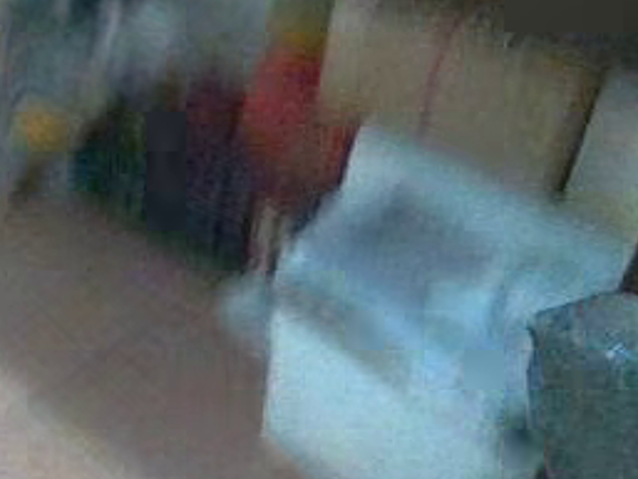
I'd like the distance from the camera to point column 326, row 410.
The depth of point column 326, row 410 is 1022 millimetres.

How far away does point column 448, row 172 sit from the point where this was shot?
From where the picture was taken, point column 448, row 172 is about 1122 millimetres away.

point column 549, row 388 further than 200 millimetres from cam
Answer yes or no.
no

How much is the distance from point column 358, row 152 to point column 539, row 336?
The distance separating point column 358, row 152 and point column 539, row 336 is roughly 1079 millimetres.

